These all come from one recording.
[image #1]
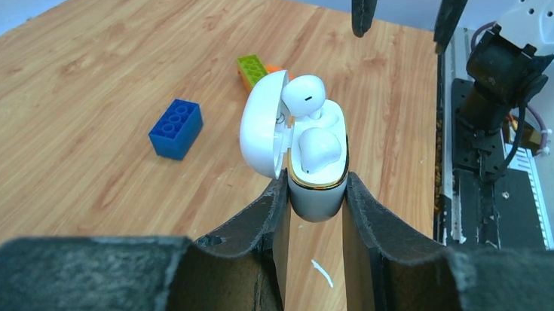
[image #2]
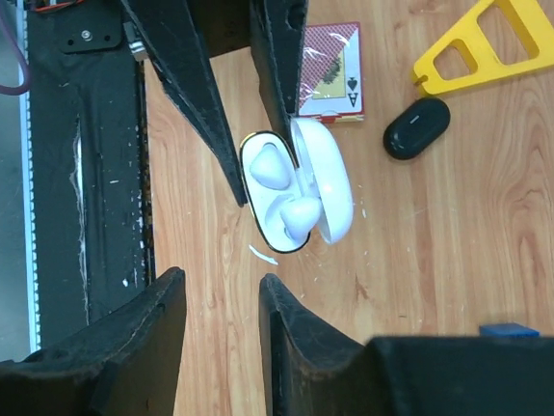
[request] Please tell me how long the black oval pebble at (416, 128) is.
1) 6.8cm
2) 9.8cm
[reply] 1)
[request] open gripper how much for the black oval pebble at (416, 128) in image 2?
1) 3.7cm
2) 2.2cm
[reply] 1)
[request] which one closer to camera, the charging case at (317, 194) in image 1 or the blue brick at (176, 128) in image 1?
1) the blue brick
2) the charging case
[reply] 2)
